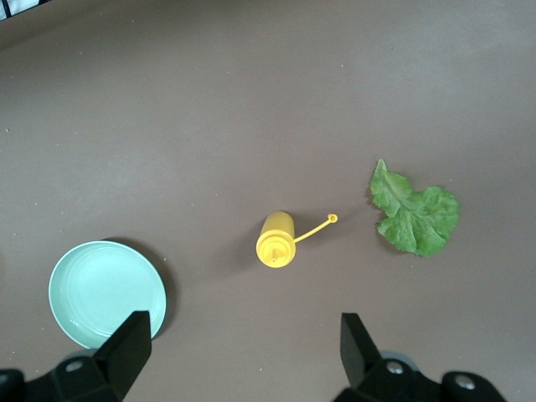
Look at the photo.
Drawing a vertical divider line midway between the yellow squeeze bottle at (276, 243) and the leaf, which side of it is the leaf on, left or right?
right
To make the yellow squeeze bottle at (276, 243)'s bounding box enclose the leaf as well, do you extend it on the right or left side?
right
